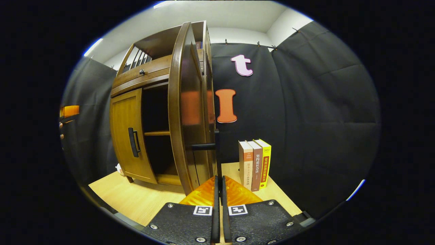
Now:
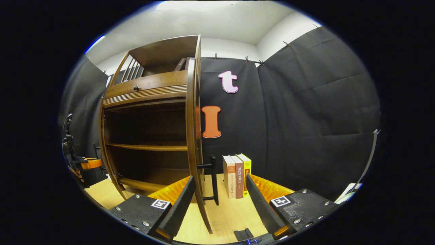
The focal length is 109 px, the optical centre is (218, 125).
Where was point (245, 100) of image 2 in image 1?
[261, 83]
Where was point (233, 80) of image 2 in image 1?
[247, 63]
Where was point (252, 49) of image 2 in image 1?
[263, 36]
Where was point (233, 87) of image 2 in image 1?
[248, 70]
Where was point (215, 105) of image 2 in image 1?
[230, 88]
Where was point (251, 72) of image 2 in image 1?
[265, 56]
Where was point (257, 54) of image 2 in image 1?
[268, 40]
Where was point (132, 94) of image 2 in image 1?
[138, 79]
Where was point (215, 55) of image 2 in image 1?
[225, 40]
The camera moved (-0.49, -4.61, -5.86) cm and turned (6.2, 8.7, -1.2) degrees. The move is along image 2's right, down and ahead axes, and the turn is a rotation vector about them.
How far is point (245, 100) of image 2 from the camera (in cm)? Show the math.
In image 1: (261, 83)
Lens distortion: too large to triangulate
Depth by eye: about 103.0 cm
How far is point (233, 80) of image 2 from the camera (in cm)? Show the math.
In image 1: (247, 63)
Lens distortion: too large to triangulate
Depth by eye: about 104.1 cm
